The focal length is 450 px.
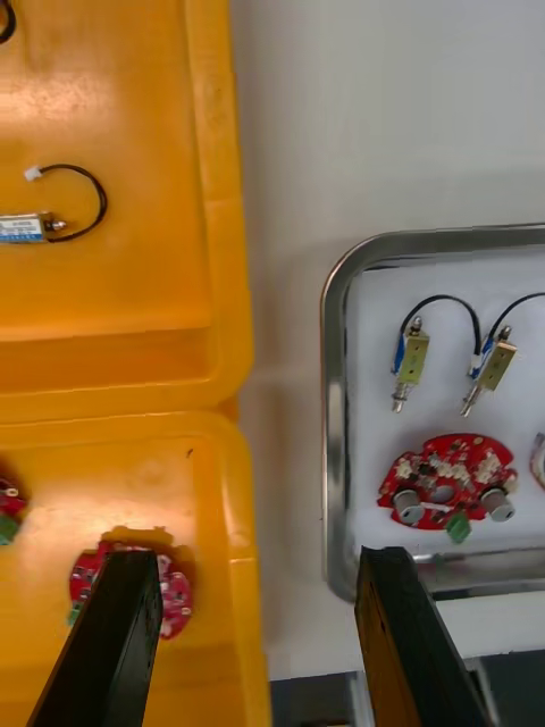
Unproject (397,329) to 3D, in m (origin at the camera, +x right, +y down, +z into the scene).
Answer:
(0.083, -0.014, 0.271)

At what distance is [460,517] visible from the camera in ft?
1.018

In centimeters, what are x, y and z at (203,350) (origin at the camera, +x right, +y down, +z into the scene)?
(-3.0, -0.1, 23.5)

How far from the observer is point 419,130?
23.7 cm

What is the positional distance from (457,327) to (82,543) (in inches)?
11.37

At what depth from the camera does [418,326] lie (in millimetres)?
259

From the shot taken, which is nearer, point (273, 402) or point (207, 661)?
point (273, 402)

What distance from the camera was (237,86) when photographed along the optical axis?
225mm

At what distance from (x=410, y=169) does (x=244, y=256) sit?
12.1 centimetres

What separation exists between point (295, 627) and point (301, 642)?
18 millimetres

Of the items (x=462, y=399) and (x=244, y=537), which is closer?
(x=244, y=537)

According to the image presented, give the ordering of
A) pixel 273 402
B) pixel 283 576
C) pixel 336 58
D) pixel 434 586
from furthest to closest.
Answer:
1. pixel 283 576
2. pixel 434 586
3. pixel 273 402
4. pixel 336 58

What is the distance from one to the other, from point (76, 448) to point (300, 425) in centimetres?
14.4

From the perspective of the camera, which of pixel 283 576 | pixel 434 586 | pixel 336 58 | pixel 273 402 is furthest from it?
pixel 283 576

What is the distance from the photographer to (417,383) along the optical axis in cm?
26.5

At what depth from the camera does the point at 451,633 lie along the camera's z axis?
14.59 inches

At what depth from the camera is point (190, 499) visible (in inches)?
11.93

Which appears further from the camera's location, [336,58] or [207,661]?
[207,661]

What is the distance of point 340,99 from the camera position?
0.752 ft

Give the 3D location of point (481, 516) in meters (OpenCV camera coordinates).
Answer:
(0.158, 0.117, 0.316)

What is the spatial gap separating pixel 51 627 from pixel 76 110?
0.355 meters

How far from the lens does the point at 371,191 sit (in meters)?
0.246

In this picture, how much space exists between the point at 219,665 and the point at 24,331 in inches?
11.88
